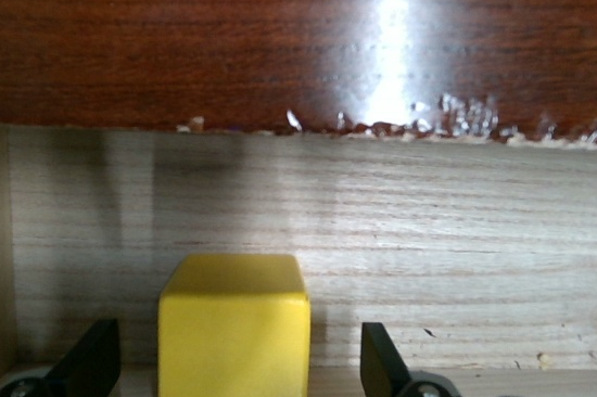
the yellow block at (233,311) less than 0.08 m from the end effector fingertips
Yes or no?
yes
